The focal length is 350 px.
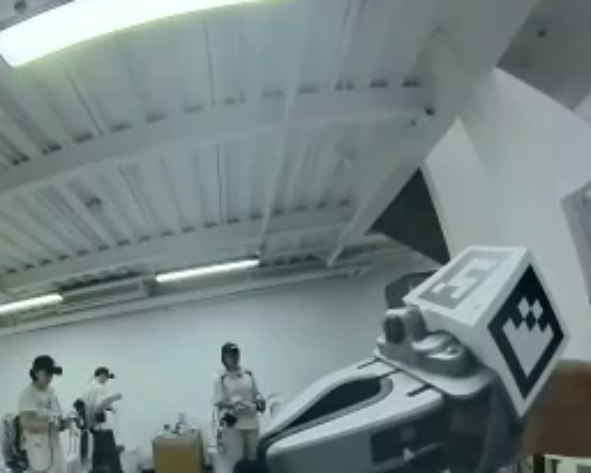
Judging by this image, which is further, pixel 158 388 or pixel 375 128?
pixel 158 388

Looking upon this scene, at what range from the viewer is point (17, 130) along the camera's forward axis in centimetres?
174.5

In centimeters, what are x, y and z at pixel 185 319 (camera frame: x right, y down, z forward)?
(-145.9, 110.4, 458.9)

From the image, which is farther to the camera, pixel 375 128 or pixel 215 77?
pixel 375 128

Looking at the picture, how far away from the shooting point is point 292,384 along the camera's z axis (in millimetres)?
4649

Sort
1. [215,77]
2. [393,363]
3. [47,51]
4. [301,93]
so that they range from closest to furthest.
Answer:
[393,363], [47,51], [215,77], [301,93]

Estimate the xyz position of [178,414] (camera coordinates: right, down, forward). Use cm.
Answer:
(-144.0, 234.0, 407.2)

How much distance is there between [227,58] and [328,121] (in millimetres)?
718

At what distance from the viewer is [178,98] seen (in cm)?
211.1

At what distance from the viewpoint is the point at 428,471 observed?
180 mm

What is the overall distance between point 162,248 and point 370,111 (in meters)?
2.395

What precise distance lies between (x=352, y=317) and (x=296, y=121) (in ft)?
11.552

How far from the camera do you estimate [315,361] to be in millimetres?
4849

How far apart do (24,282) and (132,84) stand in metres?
2.878

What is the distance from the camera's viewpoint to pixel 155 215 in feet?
10.740

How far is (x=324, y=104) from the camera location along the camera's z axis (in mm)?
2387

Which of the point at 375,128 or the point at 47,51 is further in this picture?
the point at 375,128

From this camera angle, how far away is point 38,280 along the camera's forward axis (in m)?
3.257

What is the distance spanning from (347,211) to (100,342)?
361.2 centimetres

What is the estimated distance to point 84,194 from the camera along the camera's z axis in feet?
8.486

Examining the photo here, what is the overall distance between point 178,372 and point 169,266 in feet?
4.819

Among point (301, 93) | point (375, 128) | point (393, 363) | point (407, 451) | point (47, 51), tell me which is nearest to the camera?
point (407, 451)

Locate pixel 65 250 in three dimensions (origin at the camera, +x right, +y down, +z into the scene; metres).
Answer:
(-2.405, 0.014, 3.274)
